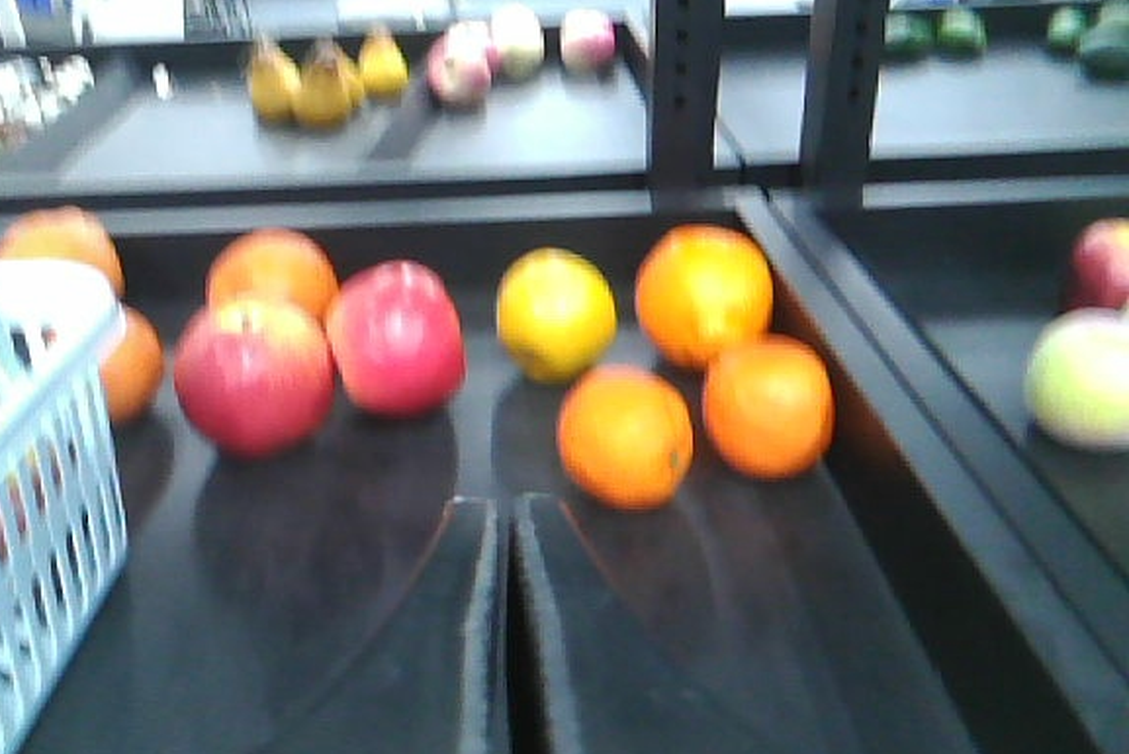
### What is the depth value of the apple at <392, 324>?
58.9cm

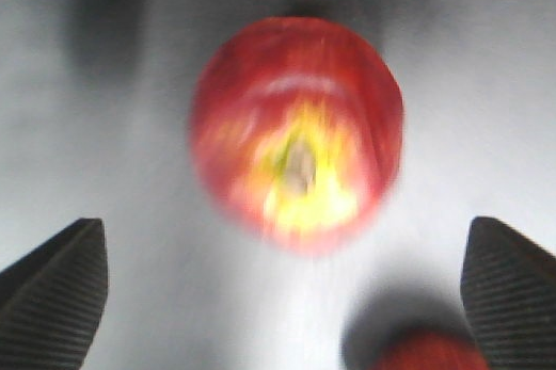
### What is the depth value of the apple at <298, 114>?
14.1cm

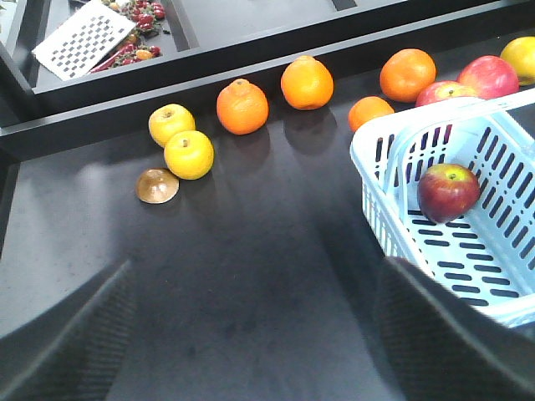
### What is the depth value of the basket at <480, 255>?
54.8cm

